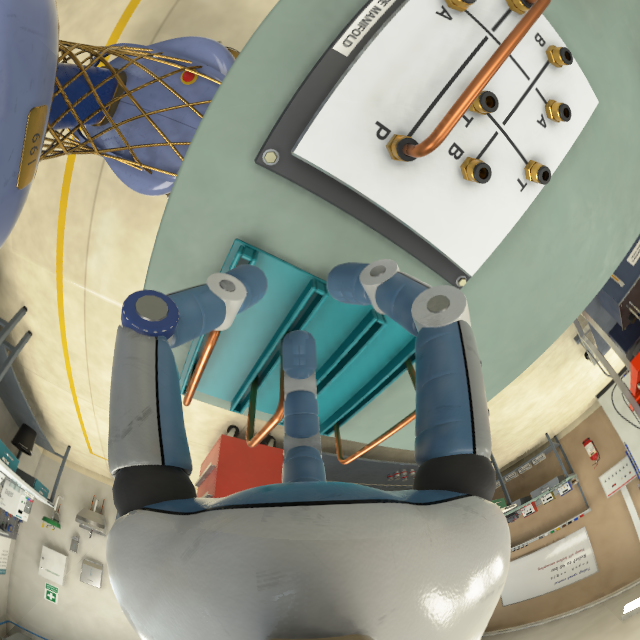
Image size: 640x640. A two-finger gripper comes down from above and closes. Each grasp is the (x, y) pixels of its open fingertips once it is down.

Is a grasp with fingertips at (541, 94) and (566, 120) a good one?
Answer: Yes

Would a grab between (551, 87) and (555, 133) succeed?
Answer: Yes

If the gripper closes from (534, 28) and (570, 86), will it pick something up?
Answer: Yes

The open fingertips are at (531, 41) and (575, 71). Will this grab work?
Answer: Yes

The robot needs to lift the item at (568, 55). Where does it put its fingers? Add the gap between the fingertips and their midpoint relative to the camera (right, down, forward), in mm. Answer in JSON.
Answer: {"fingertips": [[547, 34], [561, 78]], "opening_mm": 41, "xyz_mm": [191, -214, 93]}

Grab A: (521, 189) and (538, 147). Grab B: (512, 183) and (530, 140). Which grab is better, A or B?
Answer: A

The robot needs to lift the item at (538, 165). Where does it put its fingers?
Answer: [[529, 191], [537, 149]]

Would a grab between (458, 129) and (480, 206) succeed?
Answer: Yes

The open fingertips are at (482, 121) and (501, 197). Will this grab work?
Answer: No

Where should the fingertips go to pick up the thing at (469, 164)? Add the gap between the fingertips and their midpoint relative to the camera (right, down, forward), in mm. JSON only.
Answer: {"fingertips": [[465, 194], [477, 145]], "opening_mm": 40, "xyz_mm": [112, -111, 166]}

